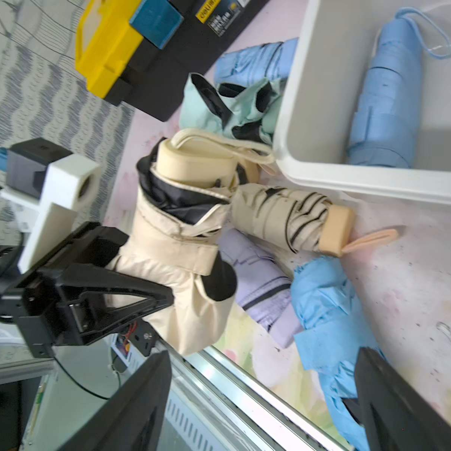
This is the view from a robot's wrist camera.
gripper to the storage box at column 410, row 185: go left or go right? Reply in plain English. With the gripper as reference, the storage box at column 410, row 185 sits to the right.
What's the approach distance from the fingertips to the storage box at column 410, row 185? I need it in centimeters. Reply in plain English. The axial distance from the jaws to the storage box at column 410, row 185 is 6.3 centimetres.
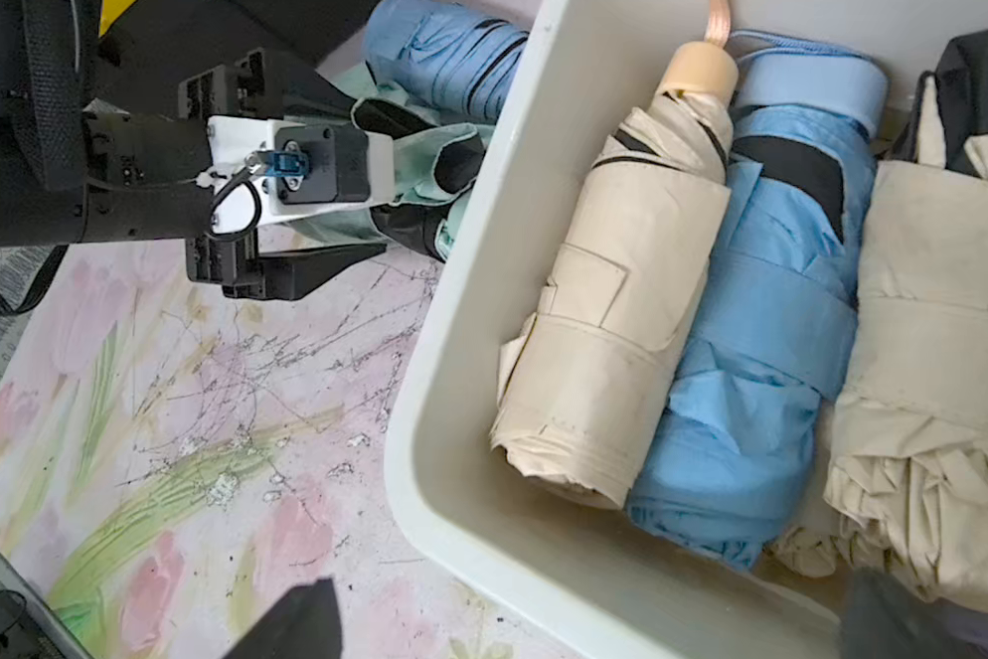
gripper to the white storage box at column 462, row 375: go left or go right? Reply in plain English. With the gripper as reference, the white storage box at column 462, row 375 sits to the left.
What's the approach distance from the fingertips to the light-blue umbrella at column 442, row 50? I need it in centimeters. Reply in plain English. The axial distance from the jaws to the light-blue umbrella at column 442, row 50 is 36.8 centimetres.
